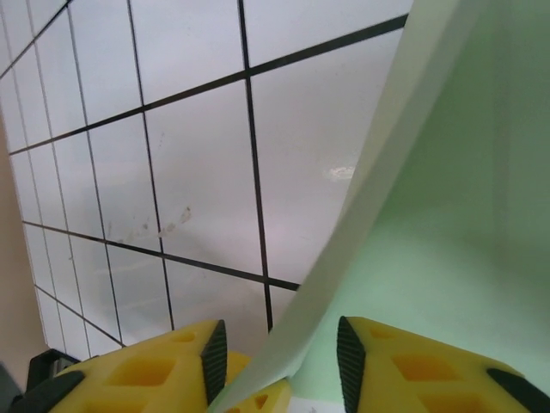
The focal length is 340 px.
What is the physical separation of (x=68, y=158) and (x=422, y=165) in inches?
13.33

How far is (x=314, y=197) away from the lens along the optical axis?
0.471ft

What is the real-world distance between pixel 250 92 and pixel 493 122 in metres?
0.10

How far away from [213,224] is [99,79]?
0.534 feet

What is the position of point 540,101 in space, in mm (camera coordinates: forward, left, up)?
(89, -71, 29)

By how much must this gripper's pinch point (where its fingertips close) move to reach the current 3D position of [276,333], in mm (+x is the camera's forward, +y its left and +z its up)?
(76, 1, -27)

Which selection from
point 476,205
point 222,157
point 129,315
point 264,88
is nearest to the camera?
point 476,205

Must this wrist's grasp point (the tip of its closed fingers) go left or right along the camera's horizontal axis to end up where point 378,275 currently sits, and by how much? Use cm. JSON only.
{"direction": "right", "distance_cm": 3.7}

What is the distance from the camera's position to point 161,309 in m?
0.25

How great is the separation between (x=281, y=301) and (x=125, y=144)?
167 mm

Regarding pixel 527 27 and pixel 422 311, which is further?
pixel 422 311

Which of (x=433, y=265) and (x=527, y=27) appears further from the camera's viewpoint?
(x=433, y=265)

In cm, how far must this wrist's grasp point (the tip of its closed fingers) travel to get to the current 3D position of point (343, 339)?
1.6

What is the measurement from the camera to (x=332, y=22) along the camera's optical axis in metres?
0.12

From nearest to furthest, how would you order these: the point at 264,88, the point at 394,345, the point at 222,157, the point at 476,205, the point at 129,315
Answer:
1. the point at 394,345
2. the point at 476,205
3. the point at 264,88
4. the point at 222,157
5. the point at 129,315

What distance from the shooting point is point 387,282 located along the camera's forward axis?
127 millimetres

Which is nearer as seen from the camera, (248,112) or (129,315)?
(248,112)

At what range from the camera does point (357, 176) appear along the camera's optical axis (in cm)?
12.8

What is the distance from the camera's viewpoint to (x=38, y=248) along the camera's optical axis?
473 mm

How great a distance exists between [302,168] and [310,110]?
0.02 meters

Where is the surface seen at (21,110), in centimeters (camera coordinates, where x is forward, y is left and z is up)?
(41.9, 31.6, 12.4)

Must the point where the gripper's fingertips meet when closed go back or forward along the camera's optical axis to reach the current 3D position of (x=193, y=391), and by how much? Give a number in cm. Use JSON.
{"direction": "back", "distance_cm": 2.8}

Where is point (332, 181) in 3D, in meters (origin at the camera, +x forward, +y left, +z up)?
(0.136, -0.023, 0.012)

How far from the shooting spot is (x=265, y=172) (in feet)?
0.53

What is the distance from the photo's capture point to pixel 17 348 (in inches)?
21.45

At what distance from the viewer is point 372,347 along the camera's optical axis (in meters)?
0.07

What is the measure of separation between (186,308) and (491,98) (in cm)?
20.5
